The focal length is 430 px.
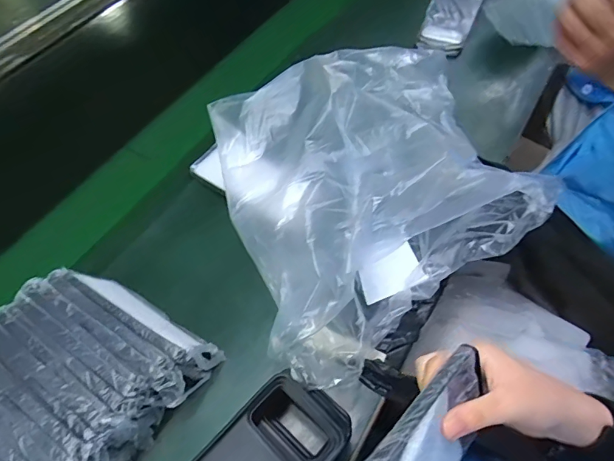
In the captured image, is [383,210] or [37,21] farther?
[37,21]

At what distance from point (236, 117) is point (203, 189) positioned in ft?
0.357

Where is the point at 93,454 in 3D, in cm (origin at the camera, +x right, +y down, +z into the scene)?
(-17.3, 18.1, 34.5)

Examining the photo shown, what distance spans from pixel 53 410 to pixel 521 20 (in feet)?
2.290

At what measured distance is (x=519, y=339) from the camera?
67.0cm

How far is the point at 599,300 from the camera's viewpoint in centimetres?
65.9

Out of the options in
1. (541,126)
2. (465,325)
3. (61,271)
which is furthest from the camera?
(541,126)

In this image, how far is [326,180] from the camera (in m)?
0.453

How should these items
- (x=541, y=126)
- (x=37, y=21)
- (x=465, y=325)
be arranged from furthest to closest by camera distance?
(x=541, y=126) > (x=37, y=21) > (x=465, y=325)

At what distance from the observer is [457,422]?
0.960 ft

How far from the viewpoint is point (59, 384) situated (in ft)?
1.199

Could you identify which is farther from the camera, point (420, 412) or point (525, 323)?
point (525, 323)

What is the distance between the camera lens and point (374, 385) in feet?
1.416

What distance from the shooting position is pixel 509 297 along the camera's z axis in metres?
0.739

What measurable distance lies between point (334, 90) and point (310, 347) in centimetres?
29.5

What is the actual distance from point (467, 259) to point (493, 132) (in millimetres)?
294

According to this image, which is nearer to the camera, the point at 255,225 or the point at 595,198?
the point at 255,225

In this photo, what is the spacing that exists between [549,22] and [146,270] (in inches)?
23.11

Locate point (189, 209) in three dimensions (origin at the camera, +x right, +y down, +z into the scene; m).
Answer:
(-0.154, -0.028, 0.559)

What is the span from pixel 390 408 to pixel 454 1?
0.732 metres

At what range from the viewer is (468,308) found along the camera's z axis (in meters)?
0.716

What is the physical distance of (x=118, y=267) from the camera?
528 mm

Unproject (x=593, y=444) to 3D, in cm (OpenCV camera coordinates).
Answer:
(22.2, 16.6, 33.0)
